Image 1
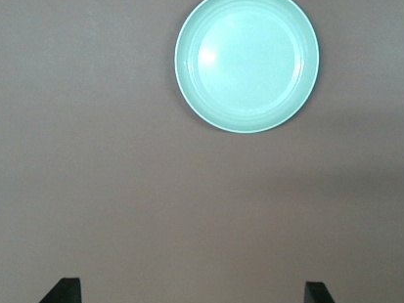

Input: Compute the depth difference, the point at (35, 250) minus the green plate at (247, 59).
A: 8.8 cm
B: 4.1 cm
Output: A
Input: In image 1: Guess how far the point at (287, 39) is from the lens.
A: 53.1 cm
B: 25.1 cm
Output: A
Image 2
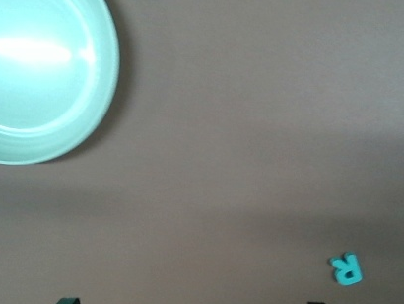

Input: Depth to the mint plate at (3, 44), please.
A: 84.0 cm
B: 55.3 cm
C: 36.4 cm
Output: C
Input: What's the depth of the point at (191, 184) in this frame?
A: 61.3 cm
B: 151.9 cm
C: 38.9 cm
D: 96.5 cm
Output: C
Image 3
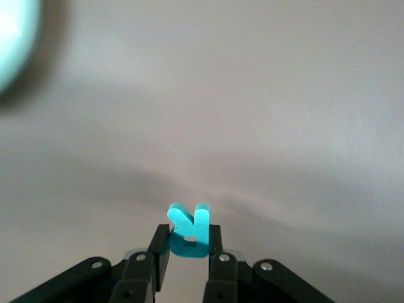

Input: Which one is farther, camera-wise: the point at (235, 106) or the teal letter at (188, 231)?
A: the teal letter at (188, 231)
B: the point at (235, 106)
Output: B
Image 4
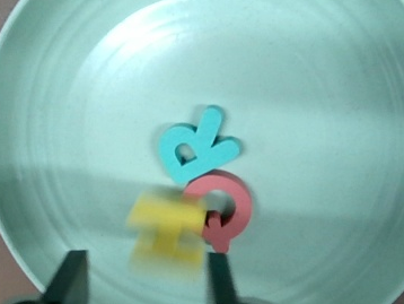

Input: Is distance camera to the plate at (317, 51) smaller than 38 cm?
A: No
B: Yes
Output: B
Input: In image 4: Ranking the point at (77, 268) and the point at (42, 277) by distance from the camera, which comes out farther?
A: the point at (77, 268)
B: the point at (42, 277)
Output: B
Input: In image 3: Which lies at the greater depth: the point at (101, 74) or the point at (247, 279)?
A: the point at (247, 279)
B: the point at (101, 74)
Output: B
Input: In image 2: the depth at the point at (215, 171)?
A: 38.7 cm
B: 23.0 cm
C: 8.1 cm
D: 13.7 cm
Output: A
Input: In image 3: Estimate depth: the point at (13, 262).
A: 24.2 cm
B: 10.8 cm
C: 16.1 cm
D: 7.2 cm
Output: A
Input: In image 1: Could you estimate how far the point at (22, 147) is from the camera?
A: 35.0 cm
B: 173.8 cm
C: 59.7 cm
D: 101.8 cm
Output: C
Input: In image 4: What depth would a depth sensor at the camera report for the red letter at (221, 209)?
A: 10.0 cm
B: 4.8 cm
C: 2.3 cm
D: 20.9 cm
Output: D
